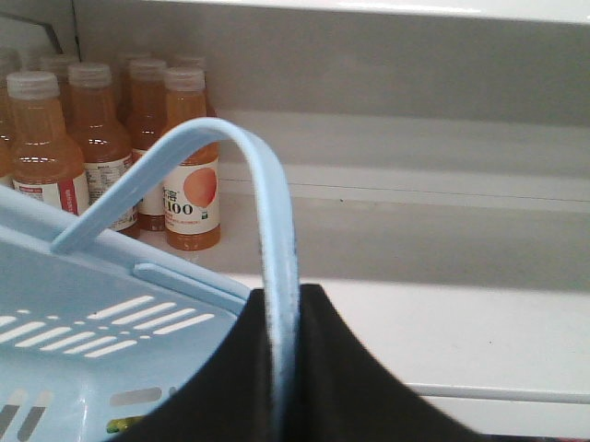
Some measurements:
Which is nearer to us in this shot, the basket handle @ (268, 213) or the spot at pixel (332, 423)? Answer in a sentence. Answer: Of the basket handle @ (268, 213) and the spot at pixel (332, 423), the shallower in depth is the spot at pixel (332, 423).
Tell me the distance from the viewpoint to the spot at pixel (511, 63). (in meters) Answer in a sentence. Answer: The spot at pixel (511, 63) sits 0.587 m from the camera.
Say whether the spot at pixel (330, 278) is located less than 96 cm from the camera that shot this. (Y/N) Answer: Y.
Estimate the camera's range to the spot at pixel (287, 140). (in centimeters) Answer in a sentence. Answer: Seen from the camera, the spot at pixel (287, 140) lies at a depth of 64.8 cm.
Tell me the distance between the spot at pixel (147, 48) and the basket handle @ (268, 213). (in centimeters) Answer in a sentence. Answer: Measured in 3D, the distance from the spot at pixel (147, 48) to the basket handle @ (268, 213) is 56.9 cm.
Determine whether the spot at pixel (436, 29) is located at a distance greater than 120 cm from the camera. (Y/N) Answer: N.
